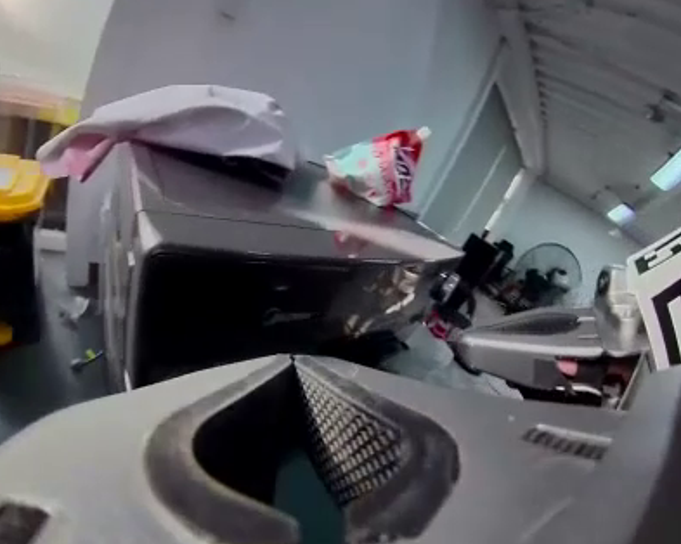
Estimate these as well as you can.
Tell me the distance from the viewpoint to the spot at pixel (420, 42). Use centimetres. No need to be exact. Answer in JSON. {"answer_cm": 113}
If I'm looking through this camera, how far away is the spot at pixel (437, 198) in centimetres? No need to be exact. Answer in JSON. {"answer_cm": 254}
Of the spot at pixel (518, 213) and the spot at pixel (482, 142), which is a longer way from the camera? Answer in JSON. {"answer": "spot at pixel (518, 213)"}
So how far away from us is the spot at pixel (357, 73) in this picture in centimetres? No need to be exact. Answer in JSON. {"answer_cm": 104}
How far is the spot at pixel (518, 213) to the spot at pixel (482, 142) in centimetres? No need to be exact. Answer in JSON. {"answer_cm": 271}
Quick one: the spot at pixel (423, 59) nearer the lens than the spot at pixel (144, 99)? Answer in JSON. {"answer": false}
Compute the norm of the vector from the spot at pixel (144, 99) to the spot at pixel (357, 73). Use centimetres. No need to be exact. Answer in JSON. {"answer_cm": 117}
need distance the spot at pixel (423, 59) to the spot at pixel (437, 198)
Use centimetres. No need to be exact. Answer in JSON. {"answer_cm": 146}
